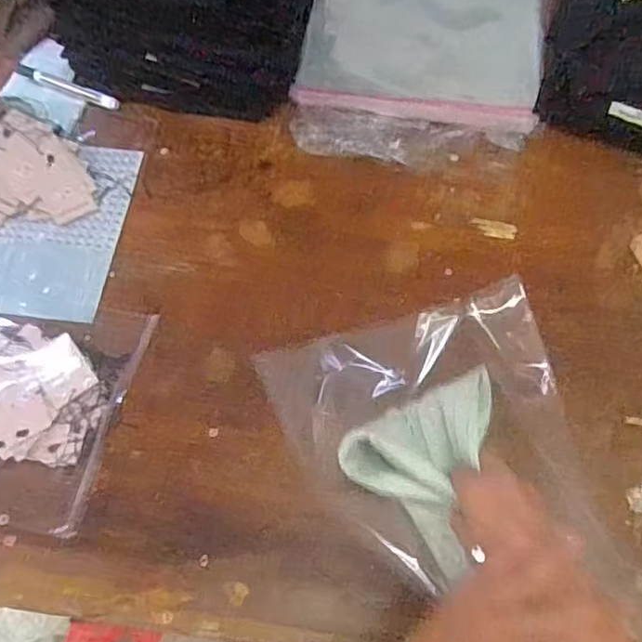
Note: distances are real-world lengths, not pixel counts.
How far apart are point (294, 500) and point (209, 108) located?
0.489 m

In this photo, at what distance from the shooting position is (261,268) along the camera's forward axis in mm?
724

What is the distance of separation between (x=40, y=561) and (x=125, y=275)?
316 millimetres

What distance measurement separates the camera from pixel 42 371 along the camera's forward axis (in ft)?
2.214

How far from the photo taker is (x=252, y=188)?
30.09 inches

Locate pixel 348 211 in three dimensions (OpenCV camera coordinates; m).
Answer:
(0.035, -0.129, 0.744)

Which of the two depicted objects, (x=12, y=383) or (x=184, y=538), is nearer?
(x=184, y=538)

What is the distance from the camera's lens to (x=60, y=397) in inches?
25.90

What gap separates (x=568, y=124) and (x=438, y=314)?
32.1 cm

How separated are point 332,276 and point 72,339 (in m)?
0.292

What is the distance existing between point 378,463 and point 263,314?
9.82 inches

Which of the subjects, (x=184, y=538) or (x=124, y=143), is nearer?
(x=184, y=538)

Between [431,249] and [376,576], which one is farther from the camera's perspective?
[431,249]

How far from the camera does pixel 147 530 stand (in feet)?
2.022

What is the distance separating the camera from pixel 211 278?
28.22 inches

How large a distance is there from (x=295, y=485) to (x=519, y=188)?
0.437 metres

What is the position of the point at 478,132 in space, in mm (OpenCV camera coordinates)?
(191, -225, 748)

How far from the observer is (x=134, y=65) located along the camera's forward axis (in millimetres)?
751

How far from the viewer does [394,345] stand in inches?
24.39

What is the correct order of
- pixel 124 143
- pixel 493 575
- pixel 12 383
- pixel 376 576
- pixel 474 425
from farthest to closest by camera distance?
pixel 124 143, pixel 12 383, pixel 376 576, pixel 474 425, pixel 493 575

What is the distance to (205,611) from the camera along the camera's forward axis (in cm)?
58.4

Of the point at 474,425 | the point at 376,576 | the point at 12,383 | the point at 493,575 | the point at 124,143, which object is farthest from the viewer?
the point at 124,143

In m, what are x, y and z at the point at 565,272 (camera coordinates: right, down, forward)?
(0.284, -0.055, 0.702)
